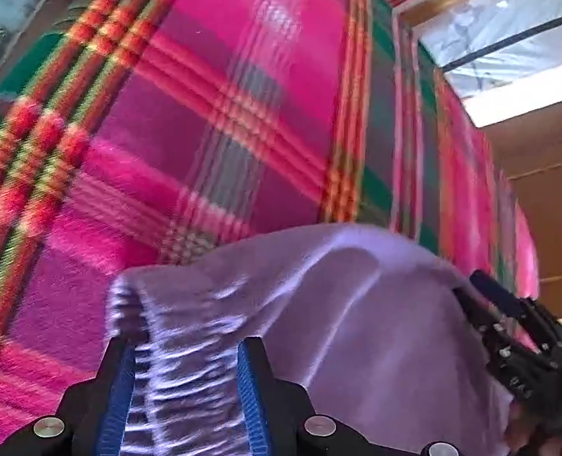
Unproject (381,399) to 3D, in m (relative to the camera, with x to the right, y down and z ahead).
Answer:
(0.058, 0.091, 0.206)

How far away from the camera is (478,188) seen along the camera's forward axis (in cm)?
42.1

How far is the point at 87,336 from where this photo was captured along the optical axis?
0.114 metres

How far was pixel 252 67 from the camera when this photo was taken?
0.195 metres

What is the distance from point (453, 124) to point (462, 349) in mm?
235

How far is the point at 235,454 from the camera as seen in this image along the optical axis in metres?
0.123

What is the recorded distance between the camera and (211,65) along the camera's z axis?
6.93 inches

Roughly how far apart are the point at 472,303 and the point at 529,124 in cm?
173.5

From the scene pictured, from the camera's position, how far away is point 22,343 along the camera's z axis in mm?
99

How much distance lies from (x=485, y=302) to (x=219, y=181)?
0.930ft

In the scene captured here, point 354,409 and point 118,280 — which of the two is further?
point 354,409

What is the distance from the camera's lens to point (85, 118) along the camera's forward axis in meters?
0.128

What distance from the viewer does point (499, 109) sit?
1.714 metres

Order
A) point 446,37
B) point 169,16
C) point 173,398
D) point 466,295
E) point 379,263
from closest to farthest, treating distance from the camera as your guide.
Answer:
1. point 173,398
2. point 169,16
3. point 379,263
4. point 466,295
5. point 446,37

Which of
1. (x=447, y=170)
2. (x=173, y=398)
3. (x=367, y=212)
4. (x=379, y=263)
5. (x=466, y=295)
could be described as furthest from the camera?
(x=447, y=170)

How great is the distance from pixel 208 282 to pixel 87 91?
0.082m

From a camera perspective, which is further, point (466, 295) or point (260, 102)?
point (466, 295)

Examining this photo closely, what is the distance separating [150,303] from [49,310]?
0.105 feet

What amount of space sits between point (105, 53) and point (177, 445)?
146 millimetres

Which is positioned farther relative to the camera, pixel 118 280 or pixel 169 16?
pixel 169 16

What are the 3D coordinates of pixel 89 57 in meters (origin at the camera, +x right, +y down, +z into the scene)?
(-0.070, -0.067, 0.133)

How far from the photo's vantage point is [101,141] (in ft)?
0.430

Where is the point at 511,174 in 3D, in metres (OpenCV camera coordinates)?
(0.999, -0.229, 1.534)
